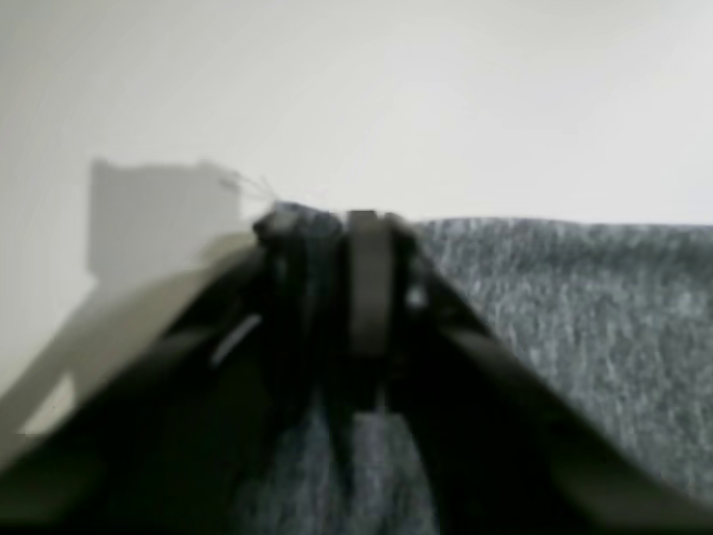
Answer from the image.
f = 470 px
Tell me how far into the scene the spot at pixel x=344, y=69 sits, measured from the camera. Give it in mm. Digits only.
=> 145
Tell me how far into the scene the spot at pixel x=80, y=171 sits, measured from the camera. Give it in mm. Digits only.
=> 131
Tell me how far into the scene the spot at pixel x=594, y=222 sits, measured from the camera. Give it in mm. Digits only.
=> 138
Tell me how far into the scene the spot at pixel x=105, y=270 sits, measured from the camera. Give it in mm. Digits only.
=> 125
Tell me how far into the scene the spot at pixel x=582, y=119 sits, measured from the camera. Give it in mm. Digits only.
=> 146
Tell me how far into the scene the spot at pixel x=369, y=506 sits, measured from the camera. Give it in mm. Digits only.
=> 115
